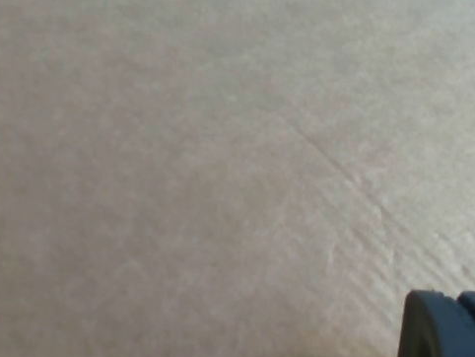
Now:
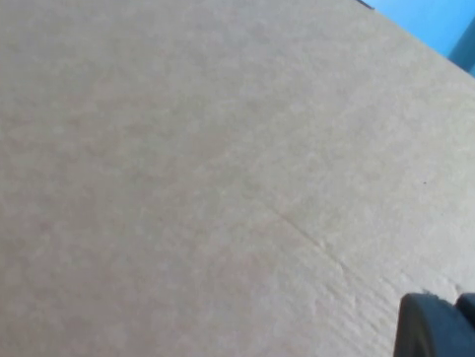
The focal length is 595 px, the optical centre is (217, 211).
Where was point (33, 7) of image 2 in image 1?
out of view
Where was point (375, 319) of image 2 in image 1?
out of view
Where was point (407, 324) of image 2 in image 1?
on the gripper
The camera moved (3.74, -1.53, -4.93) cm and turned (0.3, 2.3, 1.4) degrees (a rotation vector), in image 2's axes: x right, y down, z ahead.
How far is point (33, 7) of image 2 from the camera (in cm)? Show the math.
In image 1: out of view, so can't triangulate
Estimated depth ≈ 46.2 cm
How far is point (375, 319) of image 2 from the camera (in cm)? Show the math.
In image 1: out of view, so can't triangulate
Estimated depth ≈ 36.8 cm
